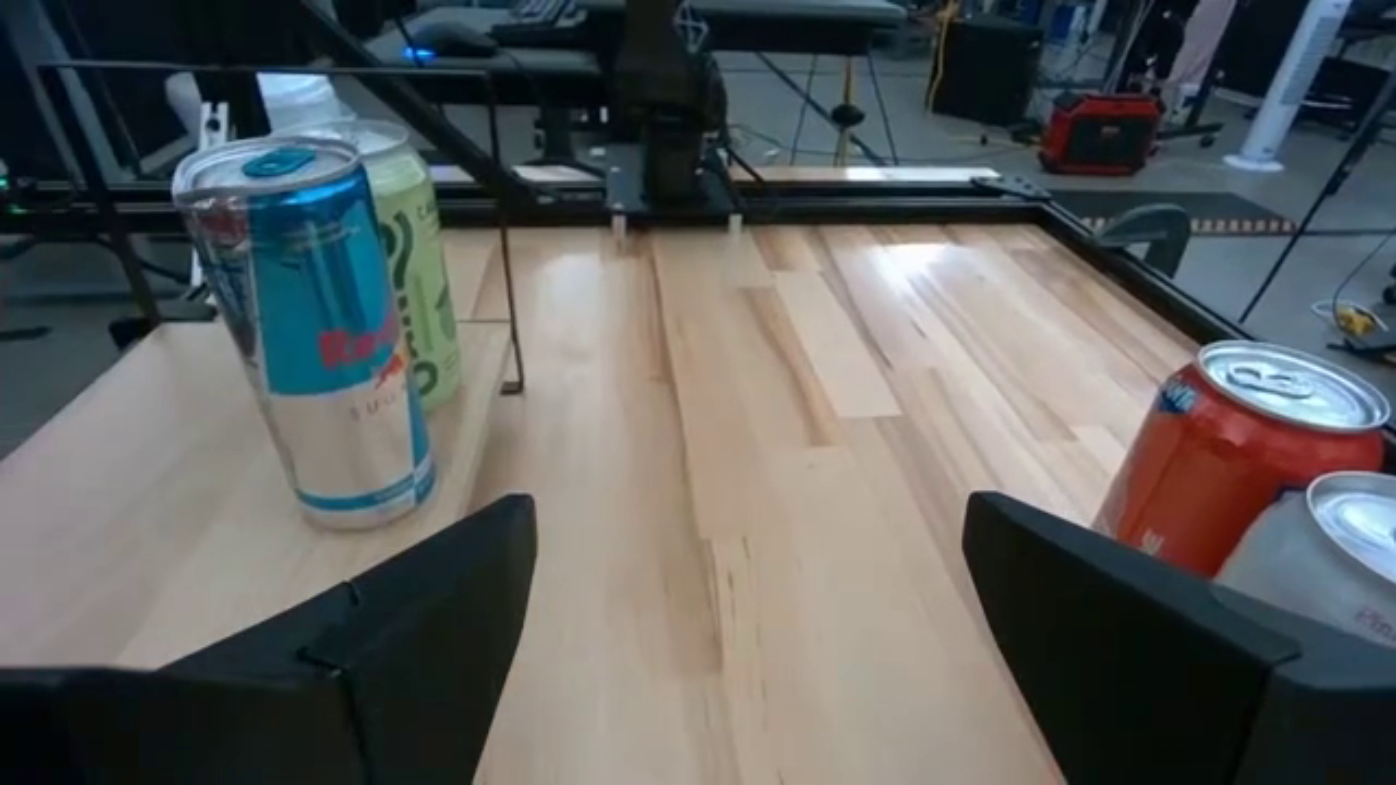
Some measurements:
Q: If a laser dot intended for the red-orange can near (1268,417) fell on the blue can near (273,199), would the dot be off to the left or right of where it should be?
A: left
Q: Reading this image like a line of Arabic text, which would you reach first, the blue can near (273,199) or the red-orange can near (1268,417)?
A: the red-orange can
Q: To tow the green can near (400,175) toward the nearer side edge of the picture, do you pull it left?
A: yes
